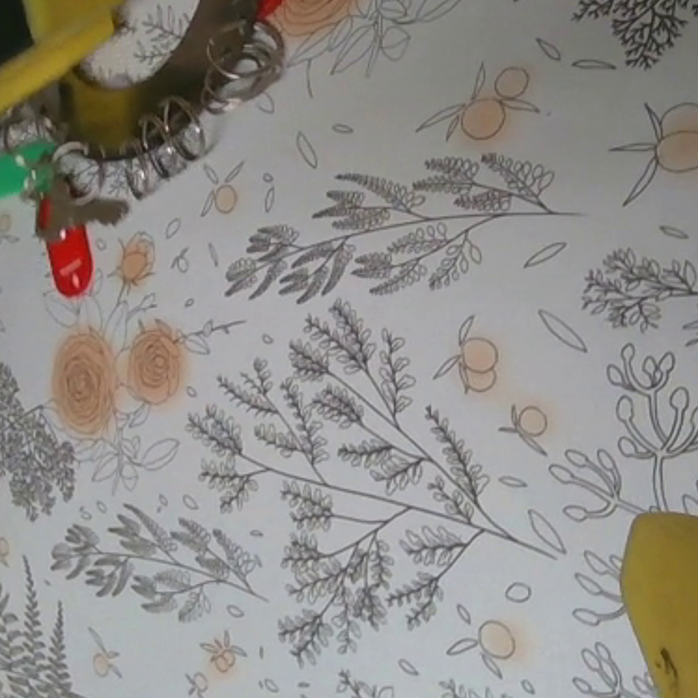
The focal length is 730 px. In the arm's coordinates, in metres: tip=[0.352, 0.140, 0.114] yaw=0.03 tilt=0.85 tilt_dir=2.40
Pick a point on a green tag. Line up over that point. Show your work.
Green tag: pixel (4, 176)
Spot straight below the gripper: (557, 458)
Error right in the picture ~ -0.214 m
Error up in the picture ~ 0.103 m
Picture right, in the arm's axes = (cos(yaw), sin(yaw)) = (cos(0.03), sin(0.03)) = (1.000, 0.030)
Picture up, in the arm's axes = (-sin(yaw), cos(yaw)) = (-0.030, 1.000)
Move = error right * picture right + error up * picture up = -0.214 * (1.000, 0.030) + 0.103 * (-0.030, 1.000) = (-0.217, 0.097) m
Goal = tip + move = (0.352, 0.140) + (-0.217, 0.097) = (0.135, 0.237) m
Length of the move = sqrt((-0.217)**2 + 0.097**2) = 0.238 m
Lined up before the move (within 0.02 m)? 0.238 >= 0.02, so no
